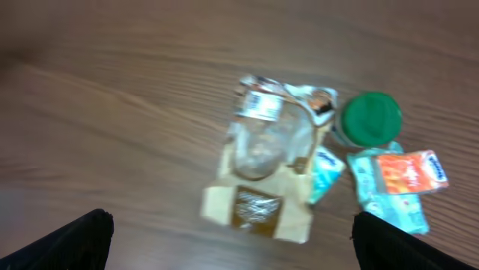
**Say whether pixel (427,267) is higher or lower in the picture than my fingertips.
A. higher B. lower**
B

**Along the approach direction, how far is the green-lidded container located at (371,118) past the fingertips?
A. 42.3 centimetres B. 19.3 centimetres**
B

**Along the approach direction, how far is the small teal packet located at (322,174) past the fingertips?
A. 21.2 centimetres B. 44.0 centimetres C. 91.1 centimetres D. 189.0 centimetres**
A

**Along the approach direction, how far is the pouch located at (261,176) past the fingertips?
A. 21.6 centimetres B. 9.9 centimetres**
A

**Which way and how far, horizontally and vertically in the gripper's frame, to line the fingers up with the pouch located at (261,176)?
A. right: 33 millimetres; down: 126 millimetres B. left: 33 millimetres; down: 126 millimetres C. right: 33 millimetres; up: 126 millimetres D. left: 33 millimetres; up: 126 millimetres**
A

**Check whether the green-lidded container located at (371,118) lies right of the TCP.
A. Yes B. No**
A

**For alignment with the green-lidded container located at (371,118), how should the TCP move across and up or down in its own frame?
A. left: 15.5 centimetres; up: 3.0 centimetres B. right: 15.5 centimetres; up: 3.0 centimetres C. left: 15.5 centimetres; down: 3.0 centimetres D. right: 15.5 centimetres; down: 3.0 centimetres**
D

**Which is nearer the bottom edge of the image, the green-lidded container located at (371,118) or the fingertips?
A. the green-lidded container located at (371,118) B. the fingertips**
B

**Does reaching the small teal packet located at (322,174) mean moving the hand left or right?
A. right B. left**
A

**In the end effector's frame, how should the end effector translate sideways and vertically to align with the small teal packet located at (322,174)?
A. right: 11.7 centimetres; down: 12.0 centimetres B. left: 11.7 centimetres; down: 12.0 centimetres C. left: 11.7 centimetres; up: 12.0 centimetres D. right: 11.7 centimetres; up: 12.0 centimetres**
A

